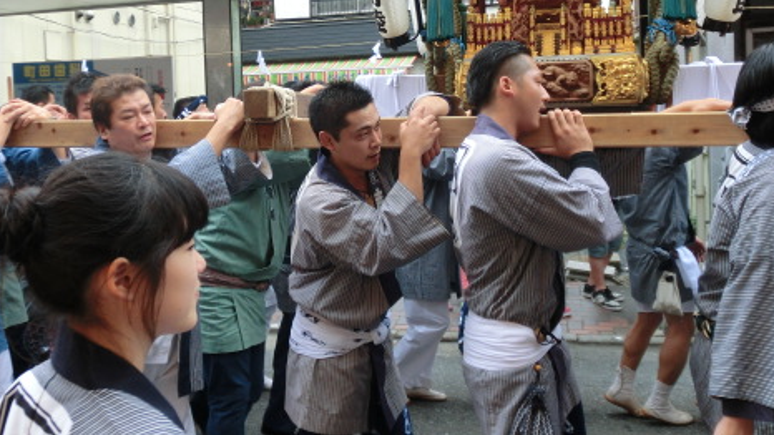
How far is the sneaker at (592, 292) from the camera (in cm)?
618.0
